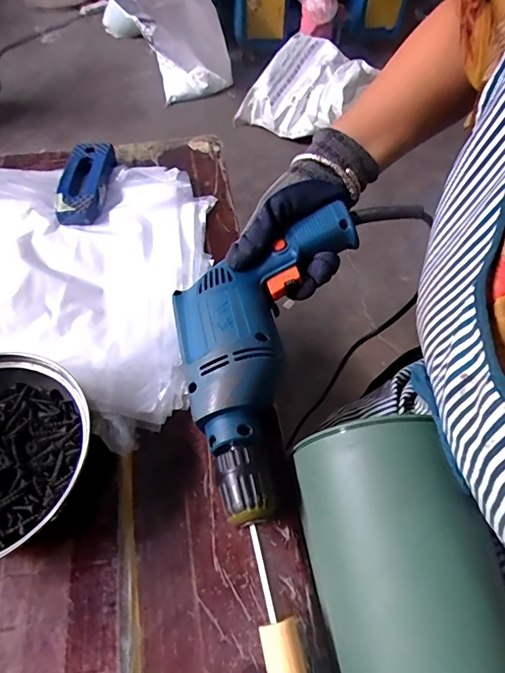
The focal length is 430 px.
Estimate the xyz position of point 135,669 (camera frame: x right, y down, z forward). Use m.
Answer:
(-0.075, 0.212, 0.273)

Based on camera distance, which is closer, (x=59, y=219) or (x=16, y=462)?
(x=16, y=462)

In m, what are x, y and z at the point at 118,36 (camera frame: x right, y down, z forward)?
(-0.726, -1.619, 2.314)

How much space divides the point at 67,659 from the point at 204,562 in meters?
0.101

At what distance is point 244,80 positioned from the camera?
6.697 ft

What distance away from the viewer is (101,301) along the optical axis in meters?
0.423

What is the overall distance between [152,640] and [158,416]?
154 mm

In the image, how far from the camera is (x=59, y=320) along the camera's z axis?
399 mm

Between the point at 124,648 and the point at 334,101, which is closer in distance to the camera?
the point at 124,648

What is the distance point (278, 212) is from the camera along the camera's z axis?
1.204 ft

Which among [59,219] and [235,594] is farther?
[59,219]

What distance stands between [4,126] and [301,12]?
4.519ft

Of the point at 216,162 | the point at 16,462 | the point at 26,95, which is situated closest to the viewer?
the point at 16,462

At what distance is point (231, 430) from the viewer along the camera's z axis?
307mm

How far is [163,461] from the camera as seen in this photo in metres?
0.350

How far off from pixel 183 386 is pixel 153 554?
133mm

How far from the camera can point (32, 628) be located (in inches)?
11.21

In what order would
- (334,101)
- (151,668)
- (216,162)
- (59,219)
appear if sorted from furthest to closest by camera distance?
(334,101)
(216,162)
(59,219)
(151,668)

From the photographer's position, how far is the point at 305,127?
1694mm

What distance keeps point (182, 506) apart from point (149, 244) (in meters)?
0.286

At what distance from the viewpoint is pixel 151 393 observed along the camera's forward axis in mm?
368

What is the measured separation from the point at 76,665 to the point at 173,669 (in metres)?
0.062

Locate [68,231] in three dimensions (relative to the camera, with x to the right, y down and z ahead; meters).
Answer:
(-0.211, -0.121, 0.491)
